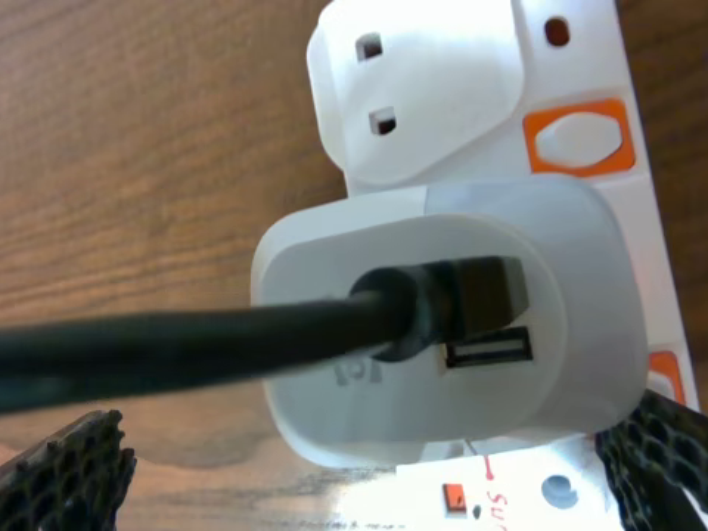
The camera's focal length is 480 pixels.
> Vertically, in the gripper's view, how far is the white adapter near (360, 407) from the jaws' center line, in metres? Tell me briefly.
0.014 m up relative to the gripper axis.
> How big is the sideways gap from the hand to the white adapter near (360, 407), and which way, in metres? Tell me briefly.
Something like 0.004 m right.
